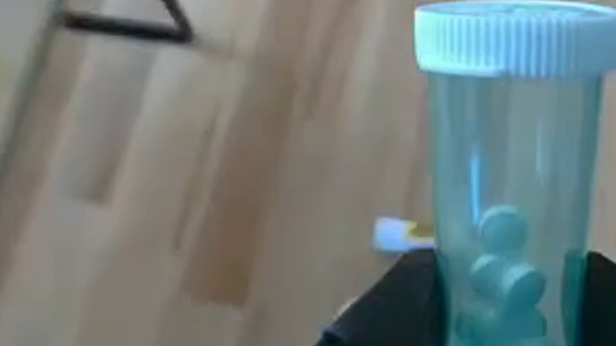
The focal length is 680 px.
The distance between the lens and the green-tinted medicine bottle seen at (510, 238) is nine centimetres.
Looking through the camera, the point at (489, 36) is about eight centimetres away.
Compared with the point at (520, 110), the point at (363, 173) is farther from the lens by thirty-three centimetres.
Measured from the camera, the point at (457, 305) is ten centimetres away.
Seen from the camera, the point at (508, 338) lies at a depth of nine centimetres.
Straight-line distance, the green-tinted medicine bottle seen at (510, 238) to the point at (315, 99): thirty-five centimetres.
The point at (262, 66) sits forty-five centimetres from the camera.
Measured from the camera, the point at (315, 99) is forty-three centimetres away.
